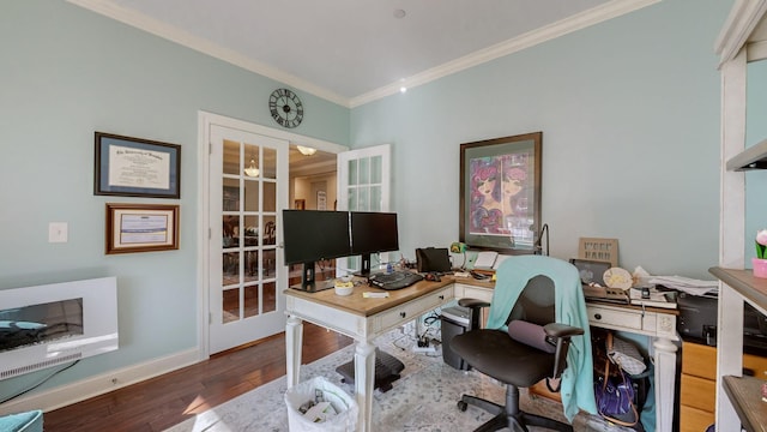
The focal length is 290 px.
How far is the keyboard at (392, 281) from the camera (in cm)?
198.7
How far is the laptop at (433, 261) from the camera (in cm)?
236.9
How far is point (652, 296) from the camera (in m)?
1.604
